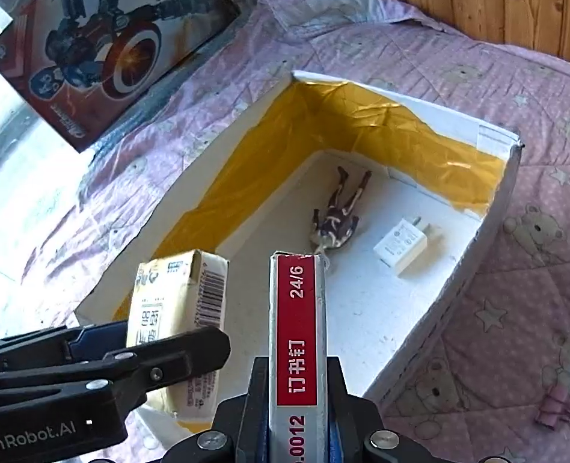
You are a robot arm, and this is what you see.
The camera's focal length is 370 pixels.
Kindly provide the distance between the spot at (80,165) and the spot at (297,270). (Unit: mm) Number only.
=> 653
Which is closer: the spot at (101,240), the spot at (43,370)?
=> spot at (43,370)
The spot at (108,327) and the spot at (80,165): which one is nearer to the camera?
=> spot at (108,327)
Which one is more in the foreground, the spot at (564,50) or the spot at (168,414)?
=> spot at (168,414)
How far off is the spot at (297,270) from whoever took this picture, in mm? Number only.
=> 104
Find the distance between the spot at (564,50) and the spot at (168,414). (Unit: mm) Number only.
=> 625
